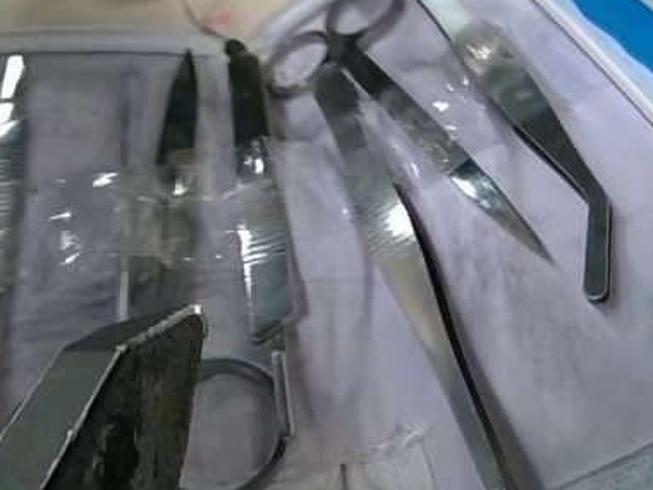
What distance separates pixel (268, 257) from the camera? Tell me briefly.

The estimated depth of pixel (268, 257) from the camera is 0.129 m.

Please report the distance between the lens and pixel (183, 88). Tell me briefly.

In this image, the depth of pixel (183, 88) is roughly 0.173 m.

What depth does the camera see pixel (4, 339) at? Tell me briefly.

The range from the camera to pixel (4, 339) is 0.121 m.

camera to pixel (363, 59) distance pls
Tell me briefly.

Pixel (363, 59) sits 0.166 m from the camera.

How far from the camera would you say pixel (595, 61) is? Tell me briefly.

From the lens, pixel (595, 61) is about 0.139 m away.

